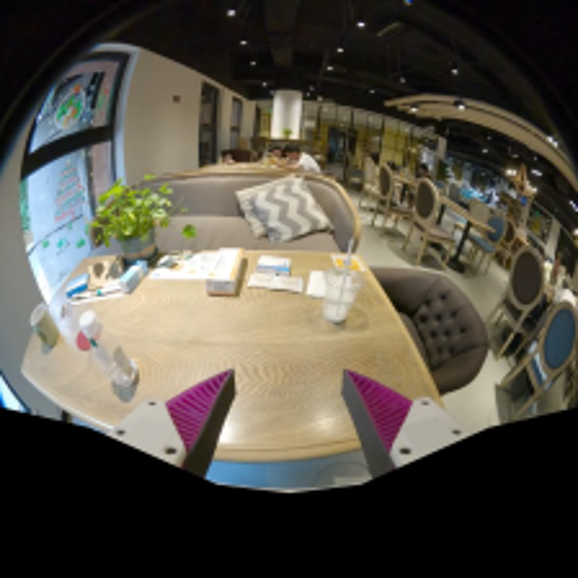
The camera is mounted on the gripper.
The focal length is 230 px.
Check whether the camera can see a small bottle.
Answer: yes
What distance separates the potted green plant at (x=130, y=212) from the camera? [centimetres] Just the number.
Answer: 49.8
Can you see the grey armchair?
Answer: yes
